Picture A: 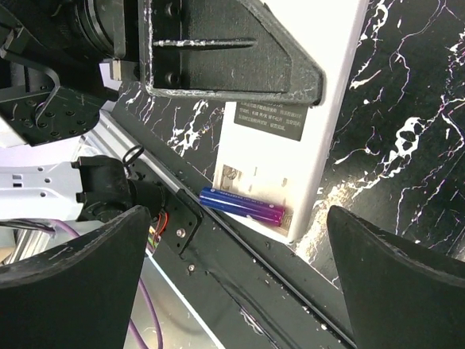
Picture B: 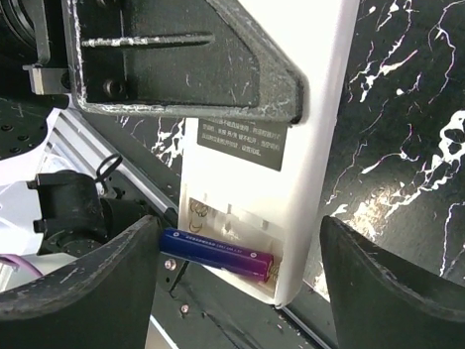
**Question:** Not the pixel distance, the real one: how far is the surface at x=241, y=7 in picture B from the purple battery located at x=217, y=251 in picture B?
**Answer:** 8.0 cm

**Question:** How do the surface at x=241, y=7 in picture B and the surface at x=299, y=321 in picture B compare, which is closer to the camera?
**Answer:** the surface at x=241, y=7 in picture B

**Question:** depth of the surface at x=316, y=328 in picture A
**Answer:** 34.9 cm

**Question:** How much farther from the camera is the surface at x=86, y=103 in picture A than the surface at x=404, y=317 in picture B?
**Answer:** 16.4 cm

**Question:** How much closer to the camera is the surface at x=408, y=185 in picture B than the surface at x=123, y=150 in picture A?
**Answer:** 28.6 cm

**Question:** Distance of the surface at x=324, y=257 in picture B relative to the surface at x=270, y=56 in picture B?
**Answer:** 7.8 cm

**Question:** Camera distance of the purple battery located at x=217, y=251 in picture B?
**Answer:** 13.8 cm

